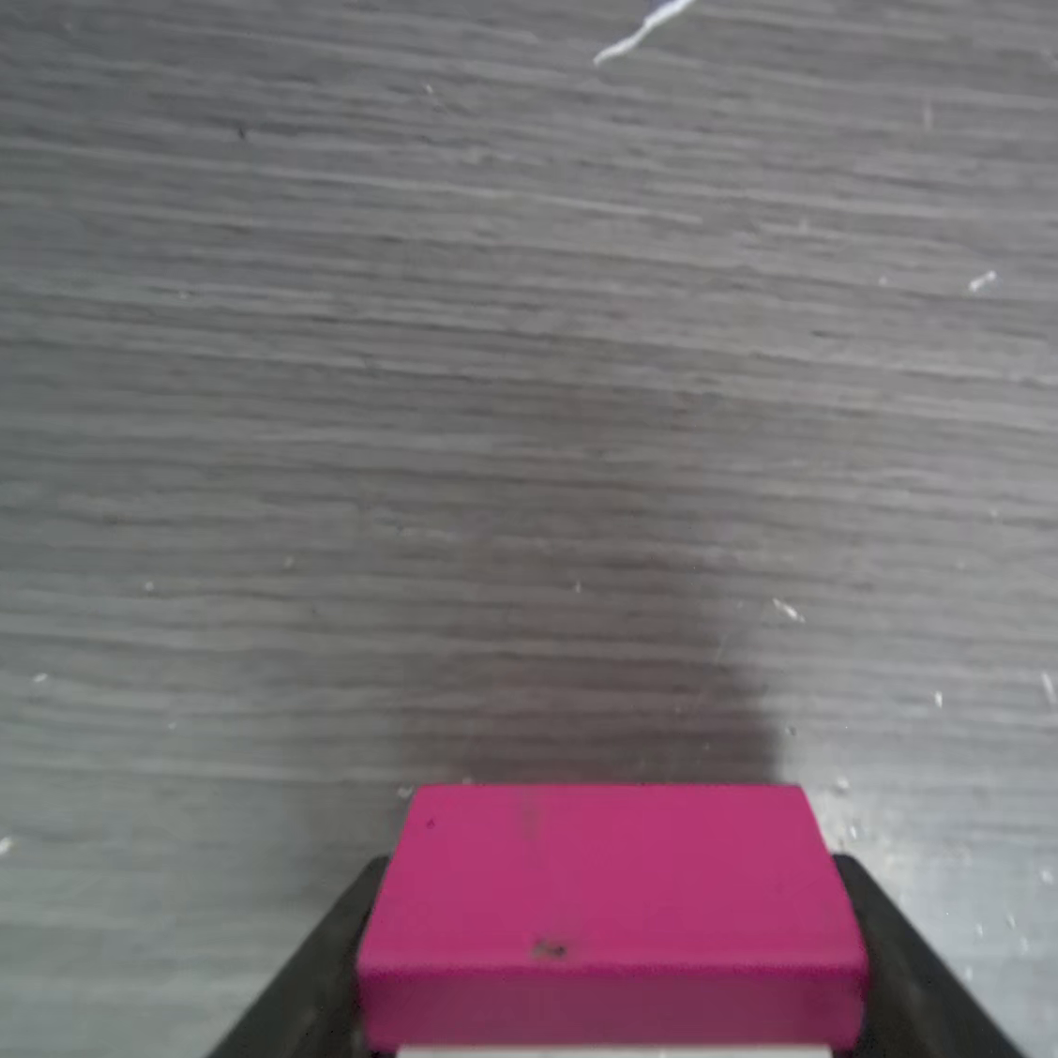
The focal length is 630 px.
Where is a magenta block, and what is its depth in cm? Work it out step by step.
Location: (579, 916)
Edge pixels: (370, 917), (853, 916)
Size in the image = sqrt((853 - 370)**2 + (917 - 916)**2) = 483 px
True size ~ 5.6 cm
Depth = focal length * true size / size in the image = 630 * 5.6 / 483 = 7.3 cm
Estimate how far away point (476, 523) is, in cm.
9.7
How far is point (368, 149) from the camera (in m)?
0.09
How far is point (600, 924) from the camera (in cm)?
7.1
